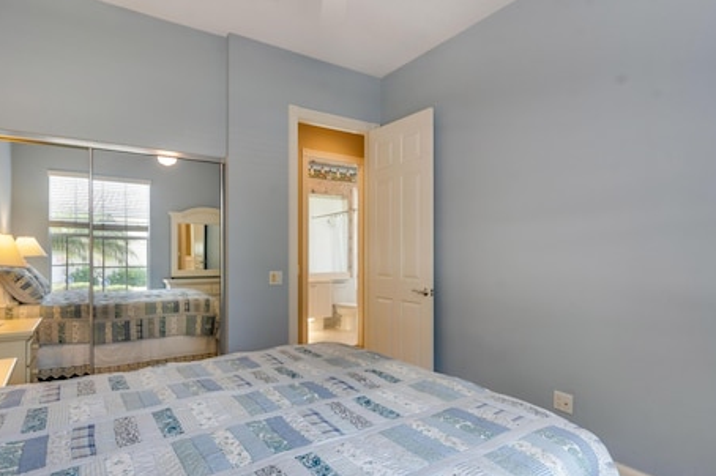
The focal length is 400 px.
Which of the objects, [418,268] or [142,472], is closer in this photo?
[142,472]

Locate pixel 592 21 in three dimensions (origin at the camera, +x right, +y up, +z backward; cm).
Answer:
(127, 117, -233)

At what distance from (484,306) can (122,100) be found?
9.25ft

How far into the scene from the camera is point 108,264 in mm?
2615

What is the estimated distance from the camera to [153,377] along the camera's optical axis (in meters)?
1.57

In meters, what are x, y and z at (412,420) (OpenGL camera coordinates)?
(0.17, -0.57, -1.23)

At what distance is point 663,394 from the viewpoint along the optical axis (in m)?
1.96

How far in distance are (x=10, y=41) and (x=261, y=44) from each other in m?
1.57

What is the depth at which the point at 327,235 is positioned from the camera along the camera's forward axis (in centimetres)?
638

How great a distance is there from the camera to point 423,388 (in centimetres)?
152

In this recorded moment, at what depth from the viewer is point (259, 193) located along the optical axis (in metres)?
3.15

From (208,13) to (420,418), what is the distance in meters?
2.87

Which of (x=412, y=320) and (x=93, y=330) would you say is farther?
(x=412, y=320)

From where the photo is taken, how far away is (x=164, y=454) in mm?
977

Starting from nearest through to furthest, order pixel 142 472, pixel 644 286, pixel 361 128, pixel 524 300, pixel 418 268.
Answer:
pixel 142 472
pixel 644 286
pixel 524 300
pixel 418 268
pixel 361 128

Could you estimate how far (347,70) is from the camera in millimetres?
3636

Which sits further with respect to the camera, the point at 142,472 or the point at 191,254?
the point at 191,254

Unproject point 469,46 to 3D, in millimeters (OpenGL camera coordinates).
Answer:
(783, 1352, -2996)

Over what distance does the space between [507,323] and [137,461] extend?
2.28 metres

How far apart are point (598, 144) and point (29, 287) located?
11.2 feet

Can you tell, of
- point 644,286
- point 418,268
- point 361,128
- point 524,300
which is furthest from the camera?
point 361,128

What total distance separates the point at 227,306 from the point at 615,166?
2.59 m

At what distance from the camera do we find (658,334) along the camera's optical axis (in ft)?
6.53
